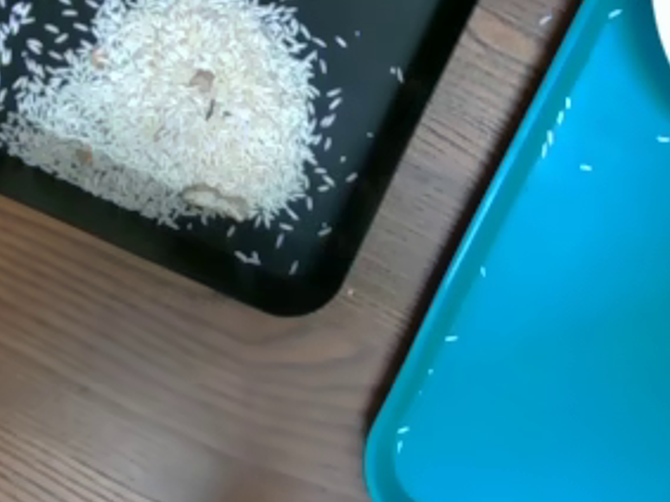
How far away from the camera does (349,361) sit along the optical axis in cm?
36.9

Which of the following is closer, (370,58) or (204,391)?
(370,58)

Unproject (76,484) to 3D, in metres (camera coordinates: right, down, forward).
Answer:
(-0.131, 0.118, 0.374)

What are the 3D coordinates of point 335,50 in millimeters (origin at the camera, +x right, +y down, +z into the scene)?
(-1, -87, 343)

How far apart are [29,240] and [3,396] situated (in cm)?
8.1

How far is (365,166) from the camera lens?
13.82 inches

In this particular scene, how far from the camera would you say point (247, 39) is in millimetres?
340

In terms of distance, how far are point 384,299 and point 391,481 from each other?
0.295 ft

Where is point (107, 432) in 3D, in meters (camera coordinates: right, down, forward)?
(-0.113, 0.090, 0.370)

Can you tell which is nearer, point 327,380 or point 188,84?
point 188,84

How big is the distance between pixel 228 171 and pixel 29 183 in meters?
0.09

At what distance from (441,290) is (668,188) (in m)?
0.11

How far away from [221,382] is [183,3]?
0.577 ft

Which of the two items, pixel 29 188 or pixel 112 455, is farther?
pixel 112 455

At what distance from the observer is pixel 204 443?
14.70 inches

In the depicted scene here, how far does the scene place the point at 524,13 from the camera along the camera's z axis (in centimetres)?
34.8

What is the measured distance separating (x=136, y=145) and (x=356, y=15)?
0.11 m

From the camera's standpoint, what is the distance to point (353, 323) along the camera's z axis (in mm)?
366

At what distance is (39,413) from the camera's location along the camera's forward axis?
0.37m

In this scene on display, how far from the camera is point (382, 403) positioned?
36.4cm

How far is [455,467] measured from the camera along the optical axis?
0.38 m
